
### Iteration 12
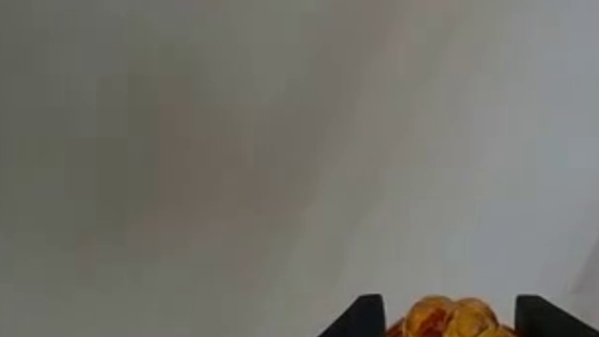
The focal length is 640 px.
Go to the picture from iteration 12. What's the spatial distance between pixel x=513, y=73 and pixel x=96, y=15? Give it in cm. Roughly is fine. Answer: 9 cm

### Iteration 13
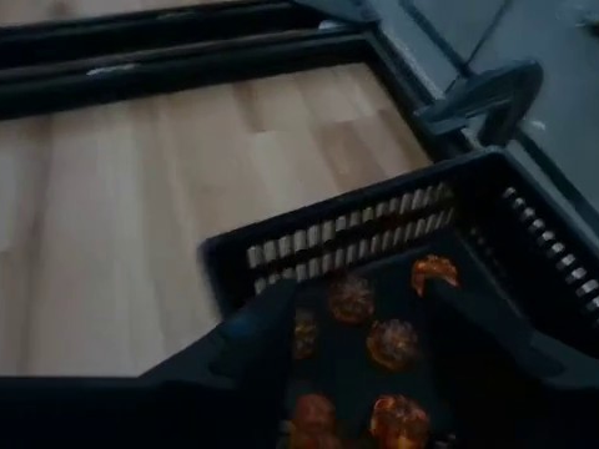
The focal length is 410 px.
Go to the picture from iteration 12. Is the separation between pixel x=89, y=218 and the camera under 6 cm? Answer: no
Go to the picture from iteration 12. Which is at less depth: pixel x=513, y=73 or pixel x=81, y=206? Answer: pixel x=81, y=206
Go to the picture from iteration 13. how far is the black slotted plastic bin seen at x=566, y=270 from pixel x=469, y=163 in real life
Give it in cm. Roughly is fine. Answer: 7 cm
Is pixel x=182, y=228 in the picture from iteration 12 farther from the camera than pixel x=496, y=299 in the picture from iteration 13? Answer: no
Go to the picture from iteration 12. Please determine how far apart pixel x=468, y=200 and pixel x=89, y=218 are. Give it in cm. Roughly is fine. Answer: 9 cm
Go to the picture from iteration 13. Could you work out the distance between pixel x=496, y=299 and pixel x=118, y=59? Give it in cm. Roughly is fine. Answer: 29 cm
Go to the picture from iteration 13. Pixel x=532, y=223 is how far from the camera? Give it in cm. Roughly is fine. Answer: 19 cm
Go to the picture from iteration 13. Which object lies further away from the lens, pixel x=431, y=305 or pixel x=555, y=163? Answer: pixel x=555, y=163
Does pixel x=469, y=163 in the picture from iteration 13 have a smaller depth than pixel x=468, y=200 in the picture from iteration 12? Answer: no
